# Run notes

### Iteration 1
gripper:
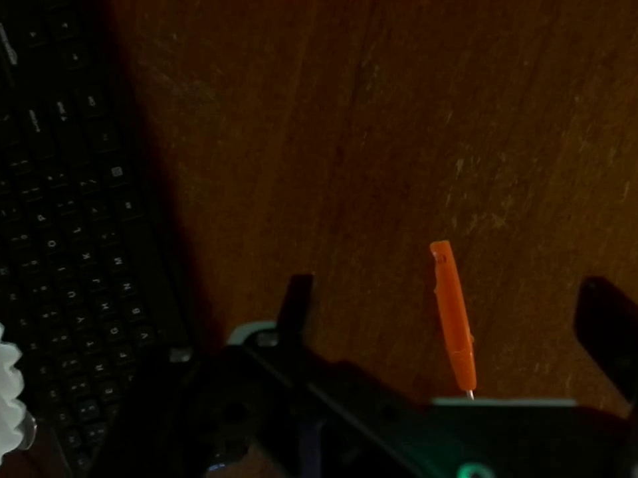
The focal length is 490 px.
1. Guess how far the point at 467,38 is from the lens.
Approximately 12.7 in
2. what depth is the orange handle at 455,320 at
Approximately 12.3 in
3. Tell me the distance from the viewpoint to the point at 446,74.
Approximately 12.9 in
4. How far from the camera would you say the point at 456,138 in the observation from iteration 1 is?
Approximately 13.2 in
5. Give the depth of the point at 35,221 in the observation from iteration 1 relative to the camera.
Approximately 13.7 in

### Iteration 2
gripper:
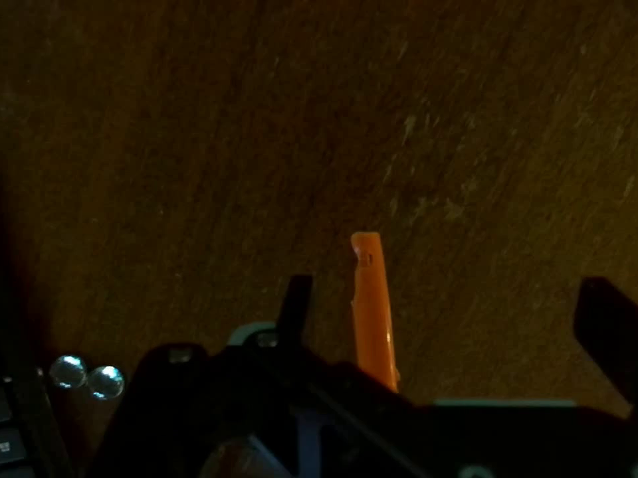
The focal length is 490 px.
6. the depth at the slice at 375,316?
Approximately 8.5 in
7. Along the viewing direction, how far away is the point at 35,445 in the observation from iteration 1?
Approximately 15.8 in

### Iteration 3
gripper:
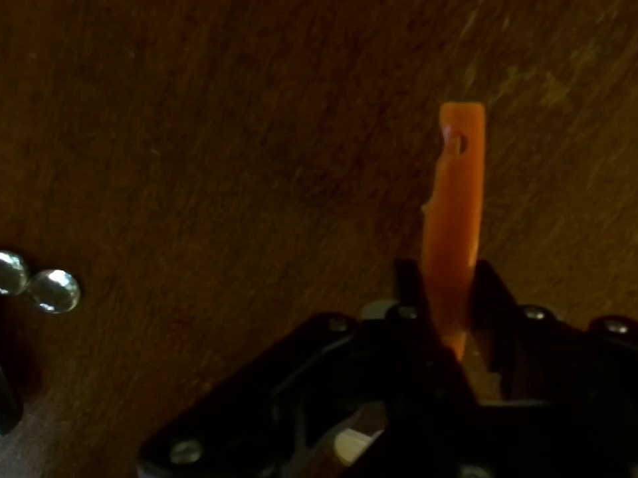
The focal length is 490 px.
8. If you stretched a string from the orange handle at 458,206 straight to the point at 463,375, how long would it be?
Approximately 2.6 in
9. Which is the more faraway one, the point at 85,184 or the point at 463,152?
The point at 85,184

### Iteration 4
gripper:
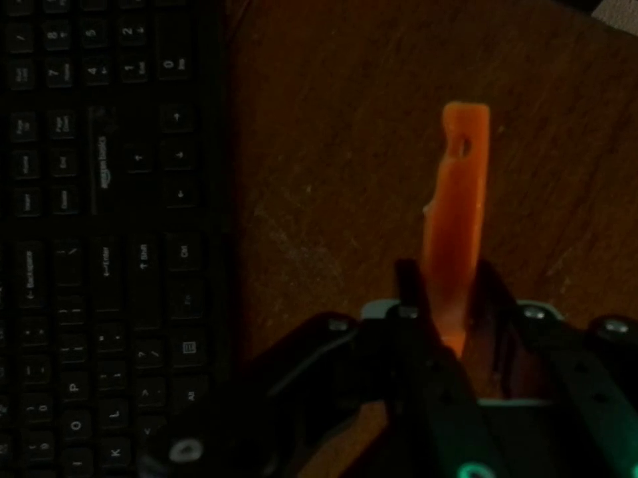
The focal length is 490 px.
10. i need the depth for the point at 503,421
Approximately 3.5 in
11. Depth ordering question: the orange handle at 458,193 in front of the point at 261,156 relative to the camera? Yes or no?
Yes
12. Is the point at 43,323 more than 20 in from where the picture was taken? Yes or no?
No

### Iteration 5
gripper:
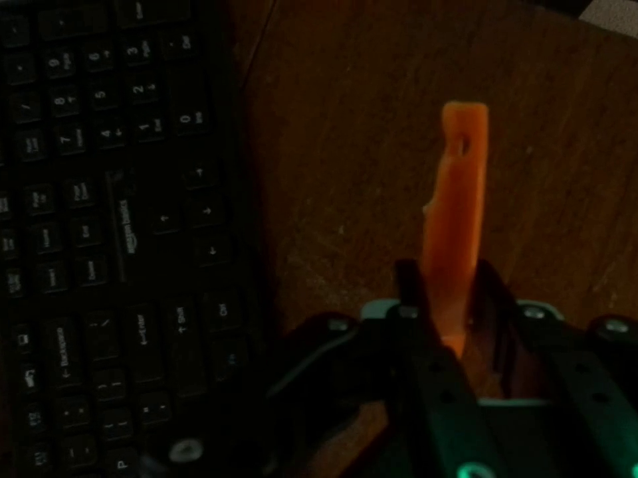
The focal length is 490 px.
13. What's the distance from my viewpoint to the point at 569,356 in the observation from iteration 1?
Approximately 14.2 in
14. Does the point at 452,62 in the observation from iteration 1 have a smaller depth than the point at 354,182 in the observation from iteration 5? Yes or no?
No
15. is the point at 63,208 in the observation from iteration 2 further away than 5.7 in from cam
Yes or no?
Yes
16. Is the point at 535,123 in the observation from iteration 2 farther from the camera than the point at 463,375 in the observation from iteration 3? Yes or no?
Yes
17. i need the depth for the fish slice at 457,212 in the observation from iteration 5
Approximately 5.9 in
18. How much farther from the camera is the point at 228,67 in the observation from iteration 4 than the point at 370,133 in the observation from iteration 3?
3.4 in
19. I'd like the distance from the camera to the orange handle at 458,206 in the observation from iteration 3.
Approximately 5.8 in
